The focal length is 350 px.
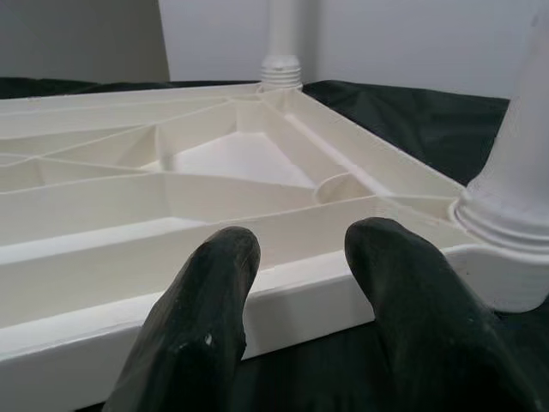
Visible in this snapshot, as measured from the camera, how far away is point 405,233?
0.278ft

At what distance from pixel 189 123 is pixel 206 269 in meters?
0.25

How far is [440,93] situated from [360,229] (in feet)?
1.29

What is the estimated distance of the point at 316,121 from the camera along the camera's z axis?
0.30 metres

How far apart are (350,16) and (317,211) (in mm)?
335

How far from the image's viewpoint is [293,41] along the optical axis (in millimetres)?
434

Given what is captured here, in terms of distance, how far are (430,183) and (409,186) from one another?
0.01 metres

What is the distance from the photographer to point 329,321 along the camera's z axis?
0.14m

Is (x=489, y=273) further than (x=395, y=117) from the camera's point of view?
No

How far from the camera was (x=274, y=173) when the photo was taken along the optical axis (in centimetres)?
26.3

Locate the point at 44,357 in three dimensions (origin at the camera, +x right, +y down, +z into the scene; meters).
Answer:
(-0.069, 0.046, 0.104)

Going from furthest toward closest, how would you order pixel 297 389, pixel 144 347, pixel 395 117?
pixel 395 117, pixel 297 389, pixel 144 347

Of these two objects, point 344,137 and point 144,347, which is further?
point 344,137

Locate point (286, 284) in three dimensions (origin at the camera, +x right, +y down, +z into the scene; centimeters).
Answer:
(0.5, 3.2, 13.6)

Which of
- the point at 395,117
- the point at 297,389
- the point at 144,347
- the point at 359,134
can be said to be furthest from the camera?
the point at 395,117

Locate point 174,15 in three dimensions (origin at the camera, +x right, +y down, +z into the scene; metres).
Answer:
(-0.137, -0.252, 0.471)

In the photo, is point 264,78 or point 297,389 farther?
point 264,78

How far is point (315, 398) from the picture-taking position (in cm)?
11.9

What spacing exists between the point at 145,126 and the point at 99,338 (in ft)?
0.76

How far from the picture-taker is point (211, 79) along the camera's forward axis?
0.49m

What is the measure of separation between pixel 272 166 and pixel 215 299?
220mm

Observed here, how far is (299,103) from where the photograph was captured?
339mm

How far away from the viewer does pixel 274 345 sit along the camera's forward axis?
13.6 cm
